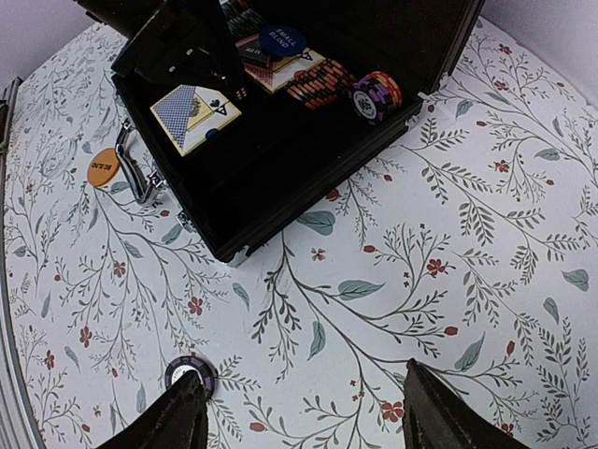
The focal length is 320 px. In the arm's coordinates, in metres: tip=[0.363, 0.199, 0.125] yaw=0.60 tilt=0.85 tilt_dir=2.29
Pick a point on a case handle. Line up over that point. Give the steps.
Case handle: pixel (144, 191)
Where the gripper would land: (327, 367)
Offset right in the image ≈ -0.167 m
Offset up in the image ≈ 0.152 m
Image right, in the arm's axes = (cos(yaw), sin(yaw)) = (cos(0.60), sin(0.60)) = (0.825, 0.565)
Image up, in the arm's axes = (-sin(yaw), cos(yaw)) = (-0.565, 0.825)
Move = offset right × image right + offset up × image up = -0.167 × (0.825, 0.565) + 0.152 × (-0.565, 0.825) = (-0.224, 0.031) m
New position = tip + move = (0.363, 0.199) + (-0.224, 0.031) = (0.139, 0.230) m
Distance to move = √((-0.224)² + 0.031²) = 0.226 m
Lined up before moving (within 0.02 m)? 0.226 ≥ 0.02, so no
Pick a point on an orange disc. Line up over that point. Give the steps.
Orange disc: pixel (105, 166)
Where the gripper would land: (327, 367)
Offset right in the image ≈ -0.231 m
Offset up in the image ≈ 0.190 m
Image right, in the arm's axes = (cos(yaw), sin(yaw)) = (cos(0.60), sin(0.60)) = (0.825, 0.565)
Image up, in the arm's axes = (-sin(yaw), cos(yaw)) = (-0.565, 0.825)
Move = offset right × image right + offset up × image up = -0.231 × (0.825, 0.565) + 0.190 × (-0.565, 0.825) = (-0.298, 0.026) m
New position = tip + move = (0.363, 0.199) + (-0.298, 0.026) = (0.065, 0.225) m
Distance to move = √((-0.298)² + 0.026²) = 0.299 m
Lined up before moving (within 0.02 m)? 0.299 ≥ 0.02, so no
